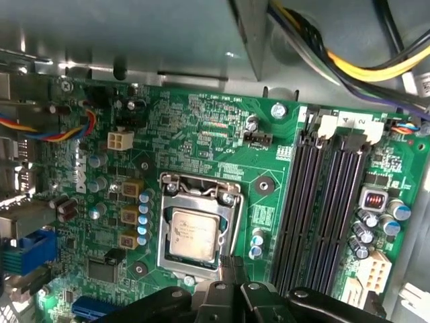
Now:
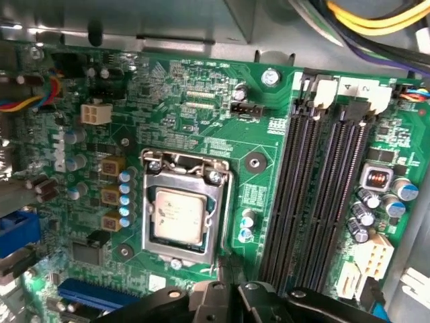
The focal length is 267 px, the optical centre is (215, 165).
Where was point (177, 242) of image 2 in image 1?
[191, 259]
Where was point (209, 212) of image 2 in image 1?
[221, 231]
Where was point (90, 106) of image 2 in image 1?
[116, 134]
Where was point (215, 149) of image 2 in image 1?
[227, 173]
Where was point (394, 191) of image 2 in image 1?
[389, 211]
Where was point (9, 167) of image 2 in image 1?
[33, 188]
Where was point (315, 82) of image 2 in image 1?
[318, 116]
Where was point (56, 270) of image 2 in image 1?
[70, 288]
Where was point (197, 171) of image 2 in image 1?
[211, 193]
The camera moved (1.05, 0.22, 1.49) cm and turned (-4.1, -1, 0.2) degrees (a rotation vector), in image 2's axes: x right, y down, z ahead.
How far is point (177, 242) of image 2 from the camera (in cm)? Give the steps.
In image 1: (191, 259)
Lens distortion: small
With the camera's turn undone = (191, 259) rotated by (4.1, 1, -0.2) degrees = (196, 238)
Shift in x = 196 − 177 = 19 px
Pixels from centre = 196 − 215 = -19 px
Depth = (focal length × move right − pixels from centre × move ahead) ÷ shift = (267 × 1.05 − (-19) × 1.49) ÷ 19 = (280.35 − (-28.31)) ÷ 19 = 308.66 ÷ 19 = 16.2 cm
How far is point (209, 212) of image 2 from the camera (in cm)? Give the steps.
In image 1: (221, 231)
Lens distortion: small
With the camera's turn undone = (221, 231) rotated by (4.1, 1, -0.2) degrees = (226, 211)
Shift in x = 226 − 209 = 17 px
Pixels from centre = 226 − 215 = 11 px
Depth = (focal length × move right − pixels from centre × move ahead) ÷ shift = (267 × 1.05 − 11 × 1.49) ÷ 17 = (280.35 − 16.39) ÷ 17 = 263.96 ÷ 17 = 15.5 cm
